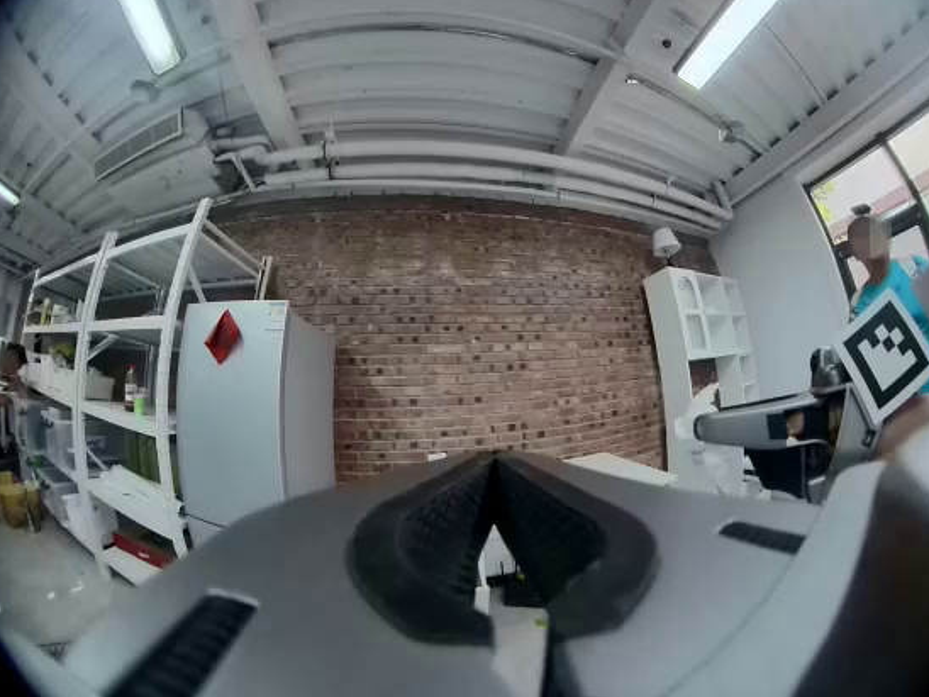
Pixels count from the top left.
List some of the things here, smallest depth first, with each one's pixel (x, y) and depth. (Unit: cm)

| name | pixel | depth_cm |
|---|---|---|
| white bookshelf | [694, 316] | 150.1 |
| white lamp | [665, 243] | 164.6 |

